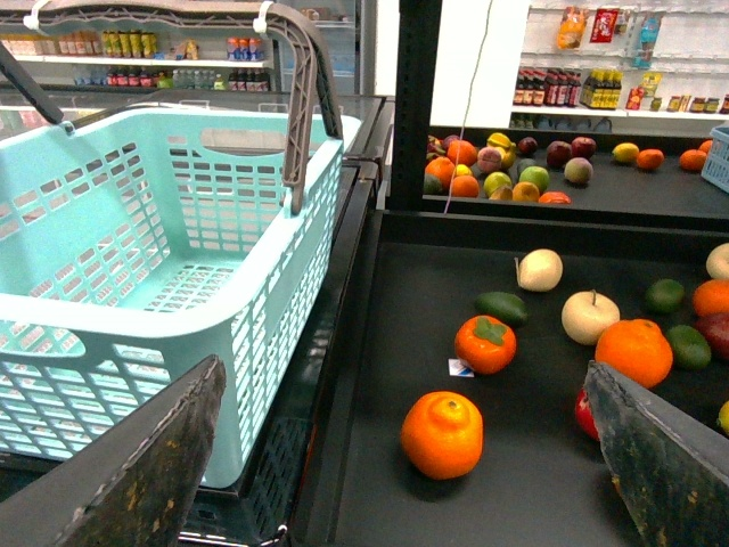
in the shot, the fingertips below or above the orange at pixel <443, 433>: Above.
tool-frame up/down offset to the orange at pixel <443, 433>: Down 32 centimeters.
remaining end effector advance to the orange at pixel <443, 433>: 26 centimeters.
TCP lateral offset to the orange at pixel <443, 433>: Right 8 centimeters.
